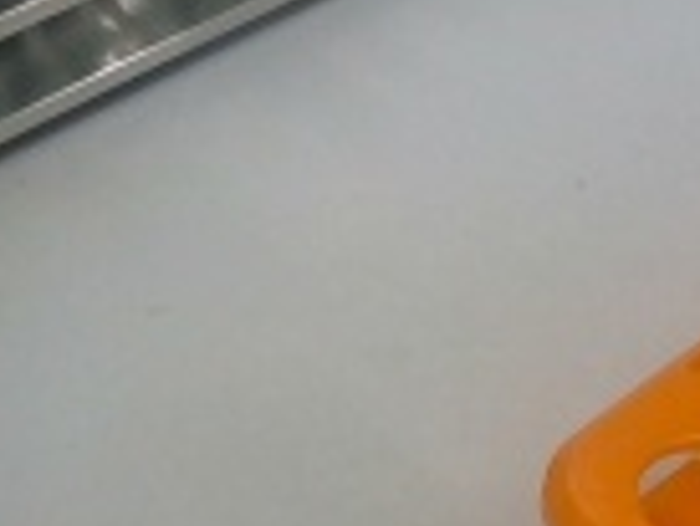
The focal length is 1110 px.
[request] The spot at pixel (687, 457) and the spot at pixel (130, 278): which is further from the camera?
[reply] the spot at pixel (130, 278)
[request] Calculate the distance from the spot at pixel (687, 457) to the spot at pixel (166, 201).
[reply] ~0.182 meters
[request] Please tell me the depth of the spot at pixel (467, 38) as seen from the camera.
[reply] ~0.348 meters
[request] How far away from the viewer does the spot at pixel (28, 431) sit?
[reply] ~0.255 meters
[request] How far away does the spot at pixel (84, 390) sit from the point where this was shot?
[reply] ~0.261 meters
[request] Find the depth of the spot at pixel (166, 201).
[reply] ~0.311 meters
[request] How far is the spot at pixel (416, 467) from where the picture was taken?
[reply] ~0.231 meters
